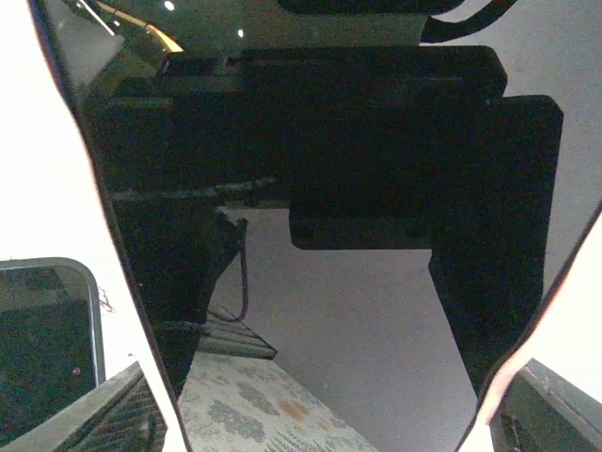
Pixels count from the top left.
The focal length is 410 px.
What's the depth to point (15,152)?
(A) 4.5 cm
(B) 16.3 cm
(C) 8.6 cm
Answer:
B
What distance is point (17,392) from the camera at?
(A) 15.1 cm
(B) 9.5 cm
Answer:
A
If I drew a straight line from point (10,85) to point (94,298), how long would it be?
(A) 17.1 cm
(B) 9.0 cm
Answer:
B
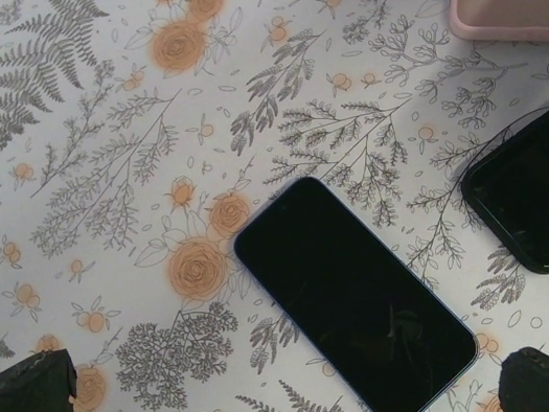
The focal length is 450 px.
What's the depth to point (4,242)?
(A) 33.1 cm
(B) 112.9 cm
(C) 61.1 cm
(D) 208.6 cm
Answer:
A
What distance is point (404,44) from the camera at?
(A) 47.1 cm
(B) 31.2 cm
Answer:
B
If I drew a straight line from point (404,44) to point (231,74), how long would it be?
(A) 12.3 cm
(B) 6.4 cm
Answer:
A
